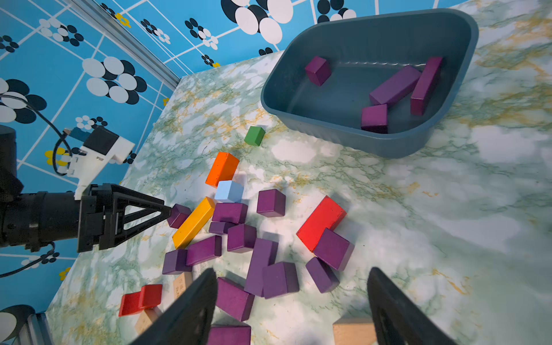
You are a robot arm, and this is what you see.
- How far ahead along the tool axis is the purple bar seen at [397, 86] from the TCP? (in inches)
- 8.2 inches
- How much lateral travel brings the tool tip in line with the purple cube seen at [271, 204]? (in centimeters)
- left: 2.2 centimeters
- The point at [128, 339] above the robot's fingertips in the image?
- no
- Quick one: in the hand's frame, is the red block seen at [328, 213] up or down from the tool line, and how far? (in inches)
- down: 2.4 inches
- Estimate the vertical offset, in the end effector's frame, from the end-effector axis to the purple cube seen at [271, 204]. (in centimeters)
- down: 6.5 centimeters
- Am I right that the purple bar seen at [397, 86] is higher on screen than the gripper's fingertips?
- yes
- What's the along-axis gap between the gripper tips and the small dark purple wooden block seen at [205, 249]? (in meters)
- 0.147 meters
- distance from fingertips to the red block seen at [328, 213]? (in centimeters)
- 14.4 centimeters
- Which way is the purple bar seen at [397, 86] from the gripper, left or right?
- right
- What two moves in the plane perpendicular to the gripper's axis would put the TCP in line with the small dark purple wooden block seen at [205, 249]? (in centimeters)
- left: 12.4 centimeters, down: 14.6 centimeters
